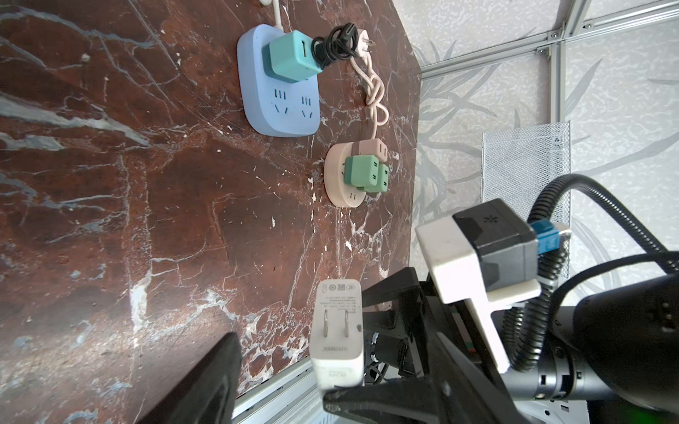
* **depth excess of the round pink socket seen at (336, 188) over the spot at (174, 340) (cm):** 16.0
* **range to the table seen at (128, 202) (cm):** 17.5
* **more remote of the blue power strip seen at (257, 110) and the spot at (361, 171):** spot at (361, 171)
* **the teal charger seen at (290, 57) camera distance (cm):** 21.3
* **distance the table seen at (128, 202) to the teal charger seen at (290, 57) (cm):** 17.0
